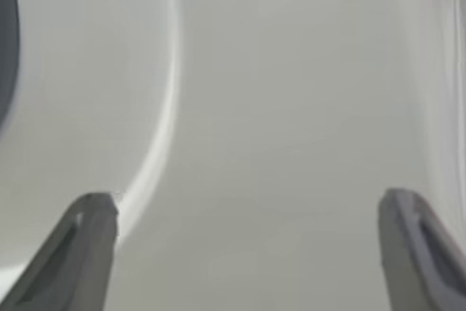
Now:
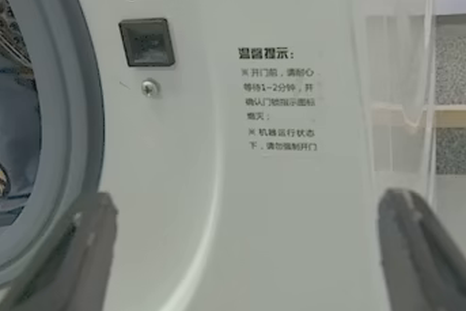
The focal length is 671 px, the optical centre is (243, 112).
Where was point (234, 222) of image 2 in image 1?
[205, 23]
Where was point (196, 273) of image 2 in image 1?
[171, 109]
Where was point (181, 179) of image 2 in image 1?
out of view
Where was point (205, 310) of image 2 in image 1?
[195, 156]
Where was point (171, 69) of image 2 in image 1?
out of view
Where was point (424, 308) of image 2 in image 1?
on the gripper
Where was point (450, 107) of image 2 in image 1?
out of view
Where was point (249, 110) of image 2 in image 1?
out of view
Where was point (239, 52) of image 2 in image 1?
out of view
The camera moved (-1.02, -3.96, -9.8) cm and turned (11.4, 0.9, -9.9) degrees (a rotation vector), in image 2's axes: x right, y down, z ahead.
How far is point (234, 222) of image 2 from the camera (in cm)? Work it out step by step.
In image 1: (205, 23)
Lens distortion: small
Without the rotation = (205, 23) rotated by (-11.4, -0.9, 9.9) degrees = (199, 150)
Shift in y = 150 - 222 = -72 px
Pixels from centre = 150 - 112 = 38 px
Depth = (focal length * move down - pixels from centre * move ahead) / shift = (671 * (-3.96) - 38 * (-9.8)) / (-72) = (-2657.16 - (-372.4)) / (-72) = -2284.76 / (-72) = 31.7 cm
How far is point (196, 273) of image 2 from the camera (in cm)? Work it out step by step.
In image 1: (171, 109)
Lens distortion: small
Without the rotation = (171, 109) rotated by (-11.4, -0.9, 9.9) degrees = (149, 230)
Shift in x = 149 - 196 = -47 px
Pixels from centre = 149 - 243 = -94 px
Depth = (focal length * move right - pixels from centre * move ahead) / shift = (671 * (-1.02) - (-94) * (-9.8)) / (-47) = (-684.42 - 921.2) / (-47) = -1605.62 / (-47) = 34.2 cm
